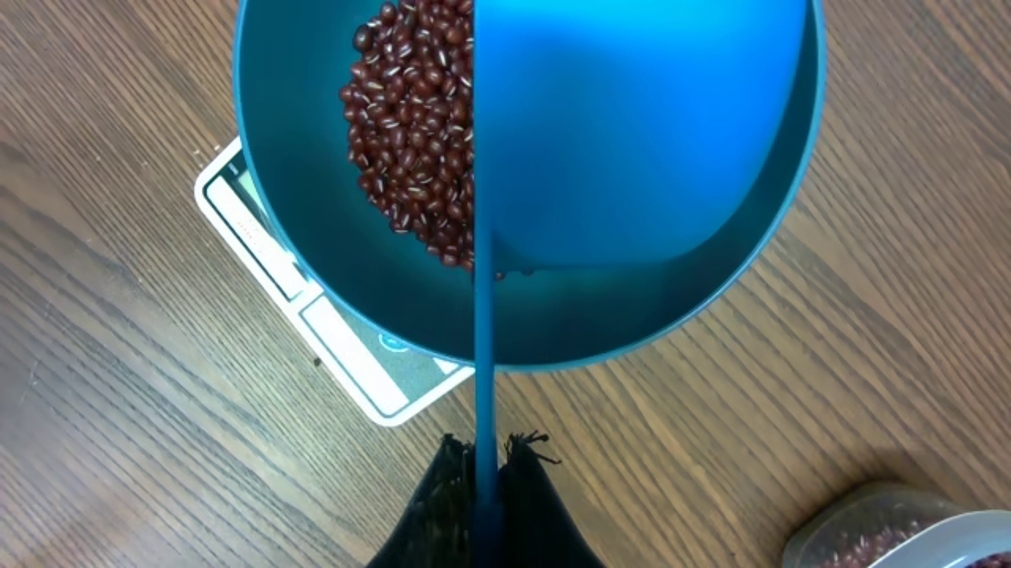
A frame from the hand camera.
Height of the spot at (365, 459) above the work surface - 0 centimeters.
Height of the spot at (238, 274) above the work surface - 0 centimeters.
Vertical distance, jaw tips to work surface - 16 centimeters.
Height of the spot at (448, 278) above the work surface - 5 centimeters.
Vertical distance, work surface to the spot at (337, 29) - 6 centimeters.
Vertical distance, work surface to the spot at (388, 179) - 5 centimeters.
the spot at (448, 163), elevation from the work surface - 6 centimeters.
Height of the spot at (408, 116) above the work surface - 6 centimeters.
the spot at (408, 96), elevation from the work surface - 6 centimeters.
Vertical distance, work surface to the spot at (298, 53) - 8 centimeters.
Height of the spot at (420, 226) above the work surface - 5 centimeters.
